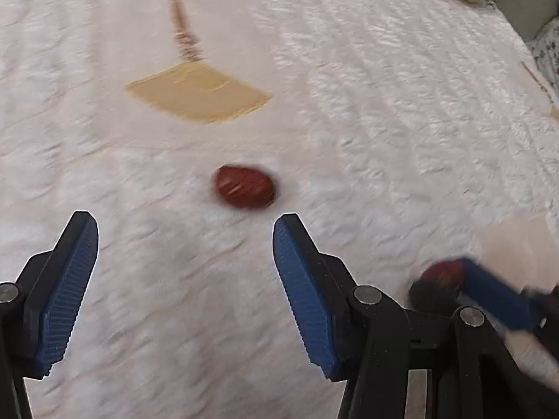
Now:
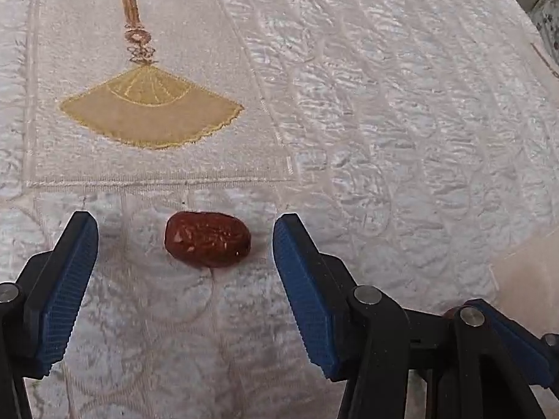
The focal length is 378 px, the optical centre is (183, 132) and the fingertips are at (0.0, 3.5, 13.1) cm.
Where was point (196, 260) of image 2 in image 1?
[237, 201]
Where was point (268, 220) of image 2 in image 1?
[289, 181]
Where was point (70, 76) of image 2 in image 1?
[133, 65]
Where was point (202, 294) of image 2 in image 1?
[242, 228]
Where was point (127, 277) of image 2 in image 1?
[181, 214]
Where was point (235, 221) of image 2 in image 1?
[266, 175]
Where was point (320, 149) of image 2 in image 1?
[329, 131]
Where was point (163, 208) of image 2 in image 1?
[211, 164]
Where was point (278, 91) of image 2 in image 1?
[297, 86]
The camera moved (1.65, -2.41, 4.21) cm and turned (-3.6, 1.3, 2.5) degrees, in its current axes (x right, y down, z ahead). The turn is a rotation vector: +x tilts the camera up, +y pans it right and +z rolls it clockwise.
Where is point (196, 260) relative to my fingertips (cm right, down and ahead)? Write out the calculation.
Same point in image 1: (237, 201)
Lens distortion: small
Corrected for the turn = (237, 201) rotated by (3.6, -1.3, -2.5) degrees = (230, 174)
Parallax in y = 174 - 260 = -86 px
Pixels from centre = 174 - 132 = 42 px
Depth = (focal length * move down - pixels from centre * move ahead) / parallax = (378 * (-2.41) - 42 * 4.21) / (-86) = (-910.98 - 176.82) / (-86) = -1087.8 / (-86) = 12.6 cm
Right of the camera ~ 0.5 cm
Down from the camera ~ 4.5 cm
From the fingertips = (right, down, depth) - fingertips = (0.5, 4.5, 12.6) - (0.0, 3.5, 13.1) = (0.5, 1.0, -0.5) cm
Between the fingers? yes
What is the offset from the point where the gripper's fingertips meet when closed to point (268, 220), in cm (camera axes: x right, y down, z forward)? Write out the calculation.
Same point in image 1: (289, 181)
Lens distortion: small
Corrected for the turn = (289, 181) rotated by (3.6, -1.3, -2.5) degrees = (281, 152)
Parallax in y = 152 - 220 = -68 px
Pixels from centre = 152 - 132 = 20 px
Depth = (focal length * move down - pixels from centre * move ahead) / parallax = (378 * (-2.41) - 20 * 4.21) / (-68) = (-910.98 - 84.2) / (-68) = -995.18 / (-68) = 14.6 cm
Right of the camera ~ 3.4 cm
Down from the camera ~ 3.5 cm
From the fingertips = (right, down, depth) - fingertips = (3.4, 3.5, 14.6) - (0.0, 3.5, 13.1) = (3.4, 0.0, 1.5) cm
Between the fingers? maybe
